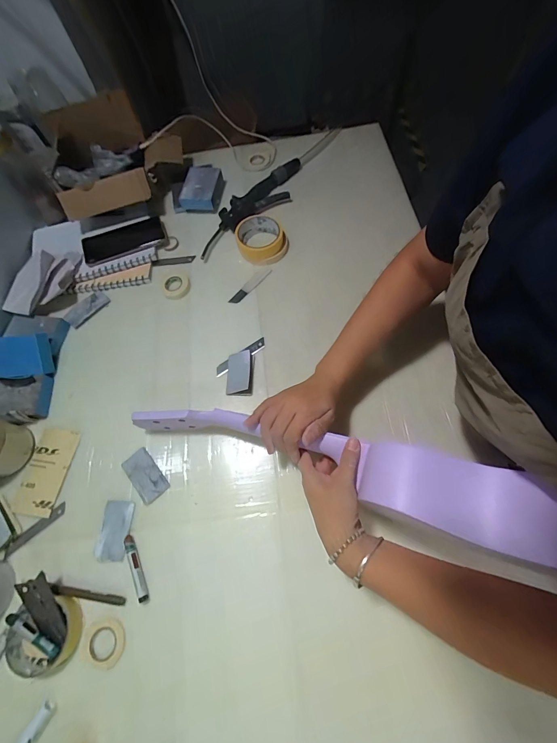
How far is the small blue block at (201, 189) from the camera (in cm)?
66.2
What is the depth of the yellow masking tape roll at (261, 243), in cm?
61.0
